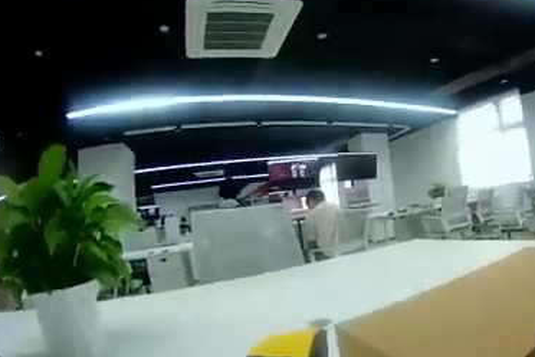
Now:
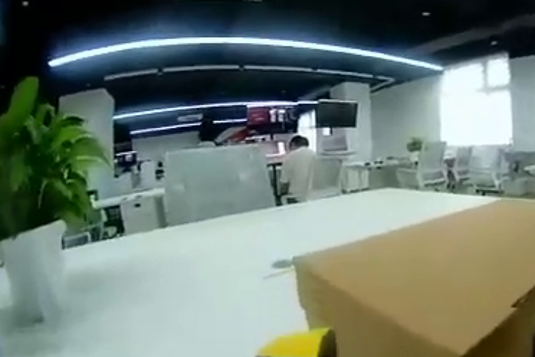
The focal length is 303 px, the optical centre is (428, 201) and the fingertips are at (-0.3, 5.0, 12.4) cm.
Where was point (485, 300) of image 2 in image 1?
[509, 345]
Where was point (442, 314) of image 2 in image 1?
out of view
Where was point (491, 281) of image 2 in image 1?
[515, 327]
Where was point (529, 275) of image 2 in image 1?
out of view
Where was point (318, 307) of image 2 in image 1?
out of view
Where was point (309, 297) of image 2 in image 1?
out of view
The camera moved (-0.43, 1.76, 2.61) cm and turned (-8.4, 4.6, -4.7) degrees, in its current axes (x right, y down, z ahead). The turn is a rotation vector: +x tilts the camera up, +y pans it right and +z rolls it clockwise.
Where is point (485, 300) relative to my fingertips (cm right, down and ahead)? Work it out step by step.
Match in image 1: (509, 345)
Lens distortion: too large to triangulate
Depth by eye ≈ 14.0 cm
Right of the camera ≈ 2.8 cm
Down from the camera ≈ 4.8 cm
Offset = (right, down, depth) - fingertips = (2.8, 4.8, 14.0) - (-0.3, 5.0, 12.4) = (3.1, -0.2, 1.6) cm
Between the fingers? no
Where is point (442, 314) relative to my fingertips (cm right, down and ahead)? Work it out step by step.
Match in image 1: out of view, so can't triangulate
Depth by eye ≈ 13.0 cm
Right of the camera ≈ 0.6 cm
Down from the camera ≈ 5.1 cm
Offset = (right, down, depth) - fingertips = (0.6, 5.1, 13.0) - (-0.3, 5.0, 12.4) = (0.9, 0.1, 0.6) cm
Between the fingers? maybe
